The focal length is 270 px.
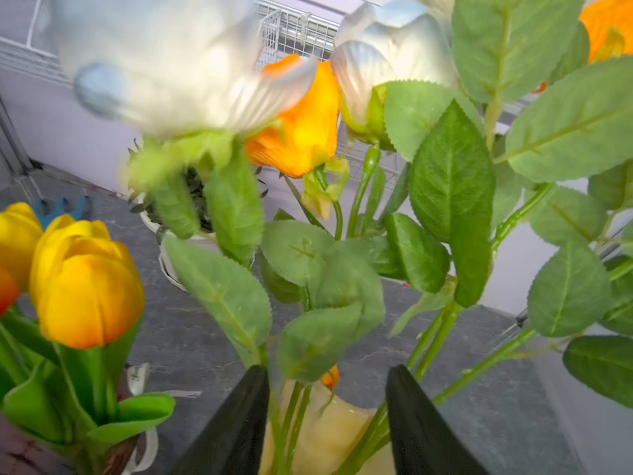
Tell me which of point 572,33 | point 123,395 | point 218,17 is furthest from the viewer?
point 123,395

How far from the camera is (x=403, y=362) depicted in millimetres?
481

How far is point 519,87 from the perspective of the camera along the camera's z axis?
0.102 meters

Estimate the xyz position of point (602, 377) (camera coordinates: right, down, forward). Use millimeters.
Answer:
(142, 65, 129)

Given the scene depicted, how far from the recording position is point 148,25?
6.0cm

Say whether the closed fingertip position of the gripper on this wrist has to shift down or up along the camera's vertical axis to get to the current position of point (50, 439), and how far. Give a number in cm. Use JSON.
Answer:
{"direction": "down", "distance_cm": 5.2}

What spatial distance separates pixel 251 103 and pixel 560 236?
0.188m

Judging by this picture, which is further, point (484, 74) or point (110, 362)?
point (110, 362)

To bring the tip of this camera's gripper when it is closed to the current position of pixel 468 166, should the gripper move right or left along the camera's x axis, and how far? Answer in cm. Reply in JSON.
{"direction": "right", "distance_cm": 5.8}

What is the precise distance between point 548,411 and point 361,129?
25.48 inches

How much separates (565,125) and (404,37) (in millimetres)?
70

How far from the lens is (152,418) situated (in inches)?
5.99

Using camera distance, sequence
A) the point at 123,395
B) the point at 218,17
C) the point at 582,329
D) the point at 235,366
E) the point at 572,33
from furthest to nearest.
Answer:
the point at 235,366 → the point at 123,395 → the point at 582,329 → the point at 572,33 → the point at 218,17

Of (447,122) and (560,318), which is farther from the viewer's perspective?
(560,318)

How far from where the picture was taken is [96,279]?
118 mm

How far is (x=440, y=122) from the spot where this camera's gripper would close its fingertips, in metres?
0.102

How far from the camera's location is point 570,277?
13.8cm

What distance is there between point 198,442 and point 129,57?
0.085m

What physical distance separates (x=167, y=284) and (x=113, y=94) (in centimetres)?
47.7

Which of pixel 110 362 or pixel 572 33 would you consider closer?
pixel 572 33

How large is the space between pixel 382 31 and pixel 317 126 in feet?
0.143

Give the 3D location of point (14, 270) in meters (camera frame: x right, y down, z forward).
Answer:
(-0.141, 0.014, 0.129)

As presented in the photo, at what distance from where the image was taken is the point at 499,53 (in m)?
0.099

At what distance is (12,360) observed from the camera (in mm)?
135

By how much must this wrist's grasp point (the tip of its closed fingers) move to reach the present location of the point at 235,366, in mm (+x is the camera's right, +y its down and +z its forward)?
(-125, 133, 316)

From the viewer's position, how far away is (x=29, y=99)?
495 mm

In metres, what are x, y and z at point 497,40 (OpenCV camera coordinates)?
(0.070, -0.071, 0.098)
